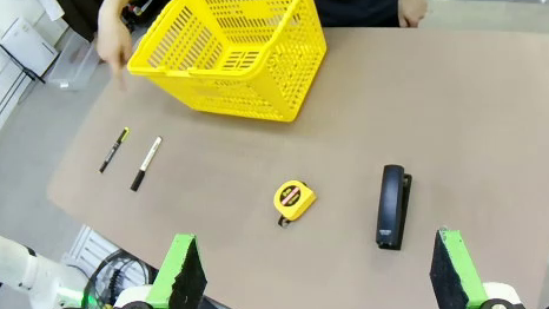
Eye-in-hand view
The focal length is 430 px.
Of the round yellow tape measure at 293,197 and the yellow basket at 236,47, the larger object in real life is the yellow basket.
If the robot picked up the black stapler at 396,183, it would carry it to the round yellow tape measure at 293,197 by moving it to the left in the frame.
Compared with the black stapler at 396,183, the yellow basket at 236,47 sits to the left in the photo.
the depth move for the yellow basket at 236,47 to reach the round yellow tape measure at 293,197, relative to the camera, is closer
Along the camera's depth axis, the yellow basket at 236,47 relative to the black stapler at 396,183 is farther.
Toward the black stapler at 396,183, the yellow basket at 236,47 must move in the image in this vertical direction: down.
